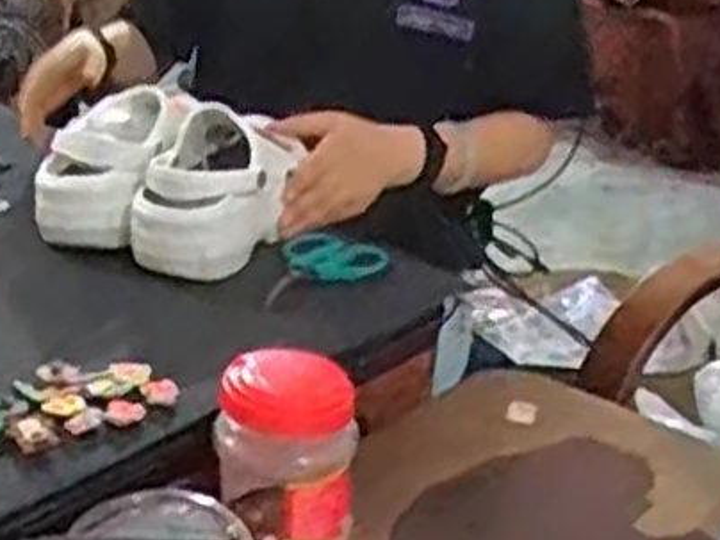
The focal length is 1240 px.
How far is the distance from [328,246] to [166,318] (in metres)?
0.181

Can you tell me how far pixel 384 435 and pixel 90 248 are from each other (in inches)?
11.51

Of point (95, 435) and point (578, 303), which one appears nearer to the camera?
point (95, 435)

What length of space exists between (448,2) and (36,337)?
58.8 centimetres

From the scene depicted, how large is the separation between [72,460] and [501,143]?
636 millimetres

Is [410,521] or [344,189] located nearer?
[410,521]

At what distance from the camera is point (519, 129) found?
4.185 feet

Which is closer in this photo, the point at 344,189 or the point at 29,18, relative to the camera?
the point at 344,189

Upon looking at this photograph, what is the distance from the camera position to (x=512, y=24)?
4.839 feet

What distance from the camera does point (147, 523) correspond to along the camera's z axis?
0.766 metres

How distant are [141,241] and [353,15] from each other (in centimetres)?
56.3

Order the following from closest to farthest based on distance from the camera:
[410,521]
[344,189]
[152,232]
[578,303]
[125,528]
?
[125,528] → [410,521] → [152,232] → [344,189] → [578,303]

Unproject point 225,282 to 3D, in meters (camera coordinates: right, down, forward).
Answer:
(-0.110, 0.010, 1.010)

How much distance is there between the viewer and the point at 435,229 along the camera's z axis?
4.114 feet

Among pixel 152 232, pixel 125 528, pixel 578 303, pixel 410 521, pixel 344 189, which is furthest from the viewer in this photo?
pixel 578 303

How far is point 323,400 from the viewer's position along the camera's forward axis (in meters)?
0.815

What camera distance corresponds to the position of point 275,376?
82.8 centimetres

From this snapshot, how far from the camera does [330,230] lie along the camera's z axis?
1.123 meters

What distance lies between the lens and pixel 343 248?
1074 millimetres

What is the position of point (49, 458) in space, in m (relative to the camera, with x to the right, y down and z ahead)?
(-0.197, 0.120, 0.768)

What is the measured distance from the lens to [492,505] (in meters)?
0.930

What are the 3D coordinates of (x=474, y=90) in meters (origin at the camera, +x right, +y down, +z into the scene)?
(0.136, -0.214, 1.512)

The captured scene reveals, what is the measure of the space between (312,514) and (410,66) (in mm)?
812
